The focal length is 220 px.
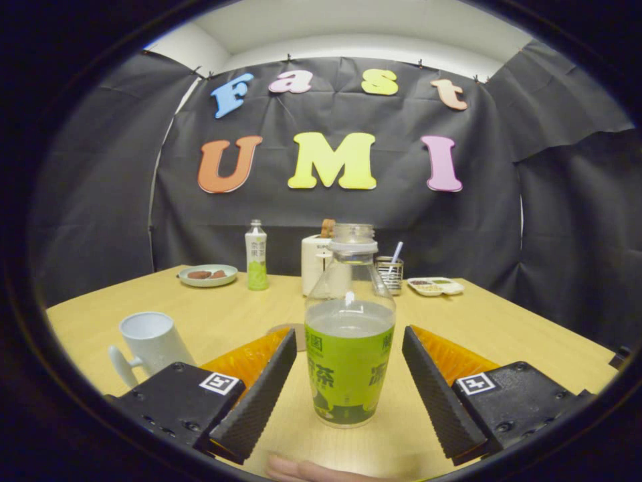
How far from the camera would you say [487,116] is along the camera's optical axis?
702 millimetres

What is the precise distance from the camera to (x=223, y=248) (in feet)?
2.849

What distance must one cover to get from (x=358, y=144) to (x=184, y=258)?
0.995 metres

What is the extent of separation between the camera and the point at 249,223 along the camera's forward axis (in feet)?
2.810

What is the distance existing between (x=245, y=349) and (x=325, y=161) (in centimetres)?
85.7

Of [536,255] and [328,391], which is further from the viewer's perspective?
[536,255]

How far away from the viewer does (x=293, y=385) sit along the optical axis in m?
0.201

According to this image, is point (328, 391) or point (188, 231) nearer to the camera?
point (328, 391)

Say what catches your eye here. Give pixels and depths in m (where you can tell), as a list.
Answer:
- handle (123, 364)
- round brown coaster (301, 343)
- pale wooden table (520, 335): 0.214 m

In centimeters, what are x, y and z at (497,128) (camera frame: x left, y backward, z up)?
(-89.9, -68.9, 71.3)

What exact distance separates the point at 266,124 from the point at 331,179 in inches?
18.61

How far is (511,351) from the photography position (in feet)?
0.591

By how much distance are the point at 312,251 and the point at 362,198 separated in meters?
0.405

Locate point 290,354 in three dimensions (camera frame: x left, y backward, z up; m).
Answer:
(0.024, -0.130, -0.090)

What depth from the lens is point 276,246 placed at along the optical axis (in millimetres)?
845

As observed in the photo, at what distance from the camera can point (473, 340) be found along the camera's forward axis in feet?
0.827

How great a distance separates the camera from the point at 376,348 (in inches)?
4.52

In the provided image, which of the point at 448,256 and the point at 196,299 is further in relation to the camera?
the point at 448,256
